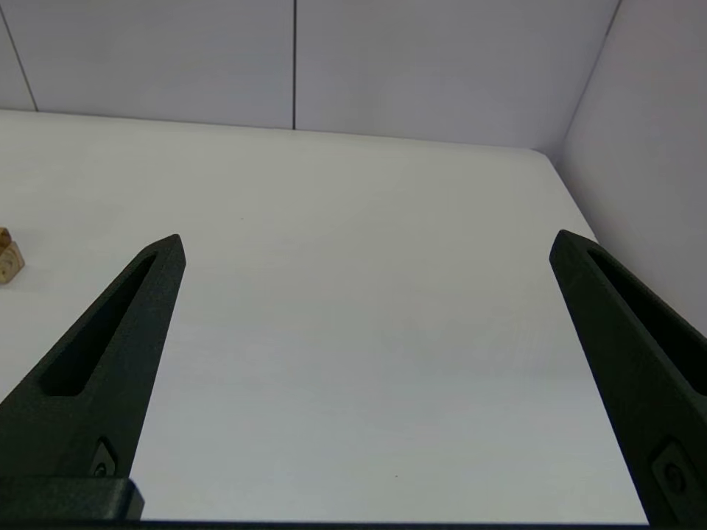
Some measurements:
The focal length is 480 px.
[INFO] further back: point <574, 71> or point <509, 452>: point <574, 71>
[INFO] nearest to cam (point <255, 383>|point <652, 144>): point <255, 383>
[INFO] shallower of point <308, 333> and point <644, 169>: point <308, 333>
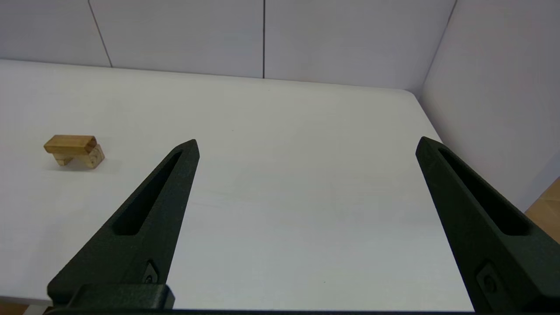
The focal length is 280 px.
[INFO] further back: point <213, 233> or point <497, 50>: point <497, 50>
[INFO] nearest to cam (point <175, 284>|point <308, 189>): point <175, 284>
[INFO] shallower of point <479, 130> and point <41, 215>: point <41, 215>
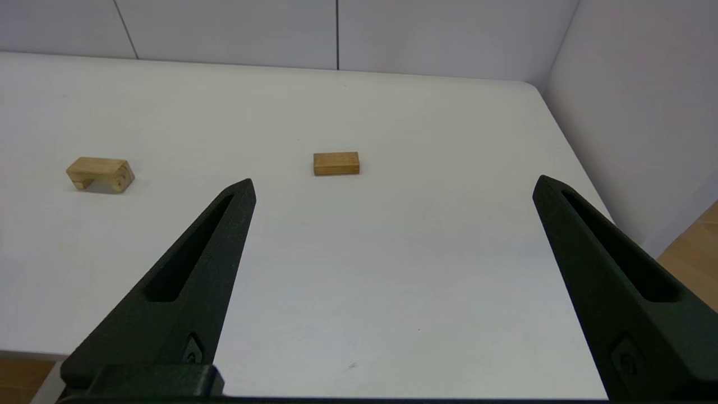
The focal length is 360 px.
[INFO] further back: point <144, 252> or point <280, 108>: point <280, 108>
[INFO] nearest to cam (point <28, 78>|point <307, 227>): point <307, 227>
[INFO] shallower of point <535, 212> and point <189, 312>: point <189, 312>
